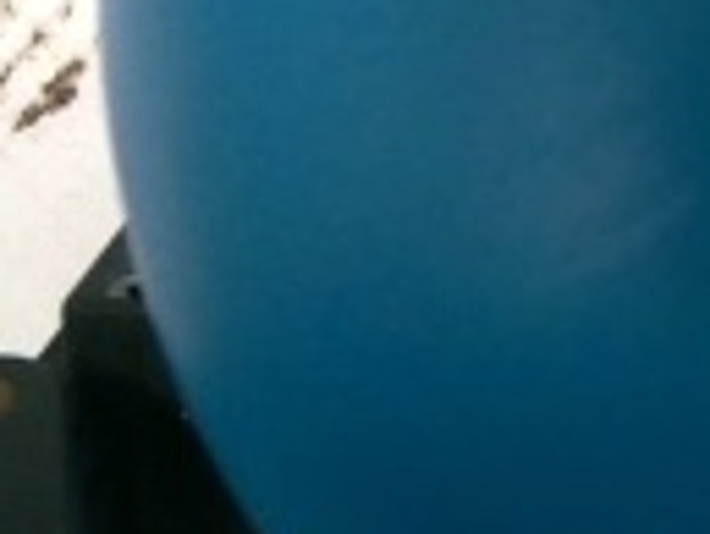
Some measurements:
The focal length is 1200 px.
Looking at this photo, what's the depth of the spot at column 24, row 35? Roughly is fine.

about 23cm

